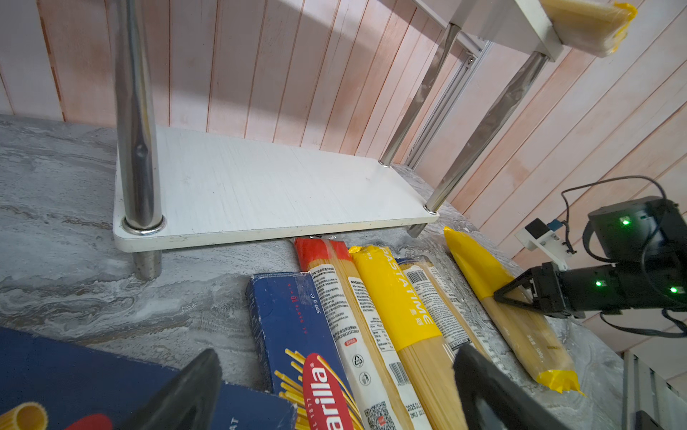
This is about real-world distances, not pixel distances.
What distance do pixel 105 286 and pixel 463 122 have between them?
92.7cm

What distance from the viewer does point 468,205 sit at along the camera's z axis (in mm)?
808

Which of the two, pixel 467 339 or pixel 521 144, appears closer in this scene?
pixel 467 339

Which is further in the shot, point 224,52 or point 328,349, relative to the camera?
point 224,52

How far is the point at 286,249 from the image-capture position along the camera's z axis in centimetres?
34.8

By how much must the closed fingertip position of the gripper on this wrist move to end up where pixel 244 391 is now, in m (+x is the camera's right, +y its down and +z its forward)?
(-0.056, 0.047, 0.055)

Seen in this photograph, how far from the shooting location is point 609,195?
22.43 inches

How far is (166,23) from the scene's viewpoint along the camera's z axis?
375 millimetres

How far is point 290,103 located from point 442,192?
38.4 centimetres

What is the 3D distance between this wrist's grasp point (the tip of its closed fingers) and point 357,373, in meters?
0.156

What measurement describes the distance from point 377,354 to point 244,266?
0.592 ft

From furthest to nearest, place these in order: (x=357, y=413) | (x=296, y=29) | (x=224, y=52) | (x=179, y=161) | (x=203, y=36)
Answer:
(x=296, y=29) > (x=224, y=52) > (x=203, y=36) > (x=179, y=161) > (x=357, y=413)

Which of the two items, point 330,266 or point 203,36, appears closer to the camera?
point 330,266

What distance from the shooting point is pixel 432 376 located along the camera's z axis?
0.263 m

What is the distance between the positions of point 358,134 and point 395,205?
0.363 metres

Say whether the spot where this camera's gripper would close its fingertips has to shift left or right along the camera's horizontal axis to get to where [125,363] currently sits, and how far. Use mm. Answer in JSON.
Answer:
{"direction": "left", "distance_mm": 119}

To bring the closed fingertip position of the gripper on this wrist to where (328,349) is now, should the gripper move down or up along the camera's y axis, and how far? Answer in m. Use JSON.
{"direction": "down", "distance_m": 0.060}

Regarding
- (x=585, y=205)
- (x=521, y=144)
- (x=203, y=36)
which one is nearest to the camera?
(x=203, y=36)

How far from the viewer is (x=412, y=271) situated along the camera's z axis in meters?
0.396

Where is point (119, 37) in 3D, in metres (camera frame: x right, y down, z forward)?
(-0.123, -0.098, 0.137)

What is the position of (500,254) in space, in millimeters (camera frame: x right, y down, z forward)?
(452, 84, 662)

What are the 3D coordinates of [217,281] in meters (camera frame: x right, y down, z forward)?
(-0.134, 0.062, 0.272)

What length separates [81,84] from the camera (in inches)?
14.42

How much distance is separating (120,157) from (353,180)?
13.09 inches

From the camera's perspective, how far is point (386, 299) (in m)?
0.323

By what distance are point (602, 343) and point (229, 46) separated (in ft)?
3.153

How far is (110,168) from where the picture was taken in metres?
0.325
